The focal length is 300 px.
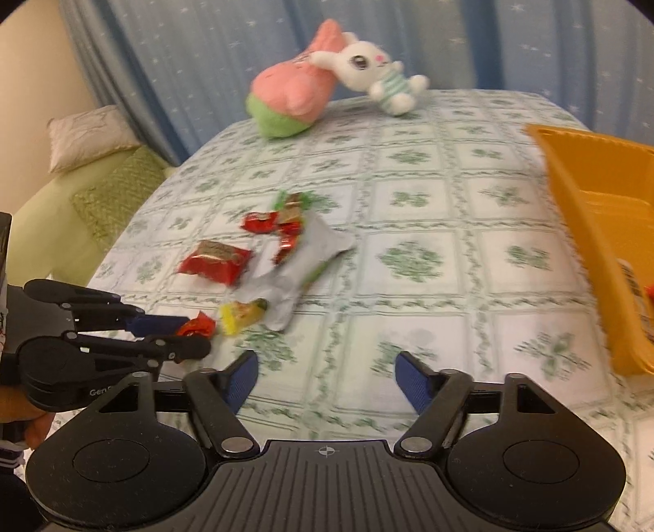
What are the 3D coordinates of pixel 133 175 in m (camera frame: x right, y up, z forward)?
(-0.763, 0.428, 0.988)

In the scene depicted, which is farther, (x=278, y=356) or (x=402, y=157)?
(x=402, y=157)

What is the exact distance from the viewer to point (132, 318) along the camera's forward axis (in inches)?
7.88

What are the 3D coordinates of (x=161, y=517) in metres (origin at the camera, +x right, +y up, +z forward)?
(-0.027, -0.038, 0.033)

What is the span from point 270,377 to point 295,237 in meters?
0.122

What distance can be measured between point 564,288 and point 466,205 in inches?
4.82

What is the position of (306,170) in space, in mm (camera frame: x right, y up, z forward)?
(-25, 146, 377)

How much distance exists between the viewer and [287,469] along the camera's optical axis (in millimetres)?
50

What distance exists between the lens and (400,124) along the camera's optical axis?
42.3 cm

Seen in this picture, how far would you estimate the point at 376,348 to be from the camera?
19.1 cm

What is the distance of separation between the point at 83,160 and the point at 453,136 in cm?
131.0

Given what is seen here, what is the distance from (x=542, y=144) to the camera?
0.199 metres

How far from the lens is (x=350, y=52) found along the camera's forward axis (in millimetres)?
389

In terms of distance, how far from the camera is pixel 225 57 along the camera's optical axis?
74.2 cm

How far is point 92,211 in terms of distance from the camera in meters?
0.896

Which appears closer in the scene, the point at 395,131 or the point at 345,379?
the point at 345,379

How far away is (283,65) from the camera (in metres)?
0.422

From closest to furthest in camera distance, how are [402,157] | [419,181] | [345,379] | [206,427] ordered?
[206,427]
[345,379]
[419,181]
[402,157]

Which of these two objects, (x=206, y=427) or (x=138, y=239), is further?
(x=138, y=239)

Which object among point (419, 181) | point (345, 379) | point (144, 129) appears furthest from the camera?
point (144, 129)

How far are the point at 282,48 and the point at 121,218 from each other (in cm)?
82.6

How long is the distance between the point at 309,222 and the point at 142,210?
14.60 inches

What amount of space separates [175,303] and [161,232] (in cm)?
16.4
